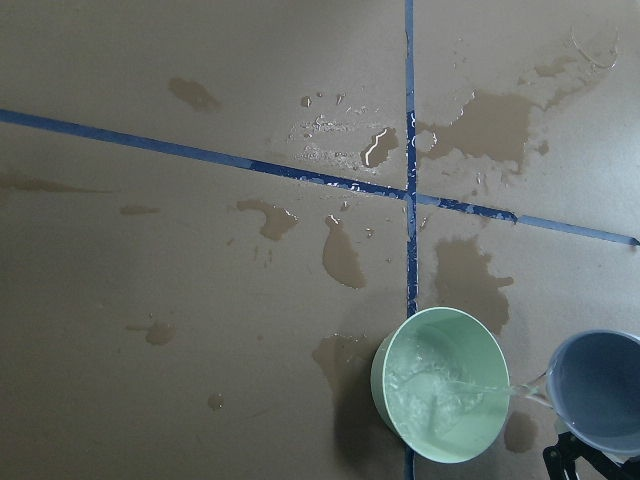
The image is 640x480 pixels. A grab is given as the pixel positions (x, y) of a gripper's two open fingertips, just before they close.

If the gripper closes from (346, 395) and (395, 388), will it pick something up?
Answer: Yes

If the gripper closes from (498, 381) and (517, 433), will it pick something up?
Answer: No

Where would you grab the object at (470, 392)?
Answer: [[426, 299], [427, 355]]

